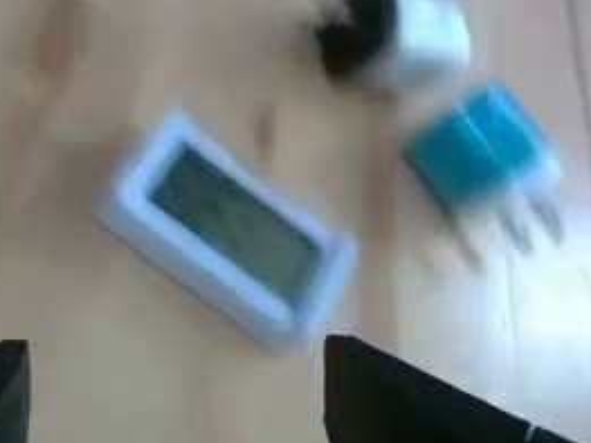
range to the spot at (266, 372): 19.3 cm
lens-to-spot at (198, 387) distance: 18.1 cm
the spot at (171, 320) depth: 18.3 cm
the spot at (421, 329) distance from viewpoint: 22.7 cm
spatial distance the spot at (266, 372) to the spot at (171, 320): 2.9 cm
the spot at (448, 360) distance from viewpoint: 22.8 cm
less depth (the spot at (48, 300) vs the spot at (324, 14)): the spot at (48, 300)
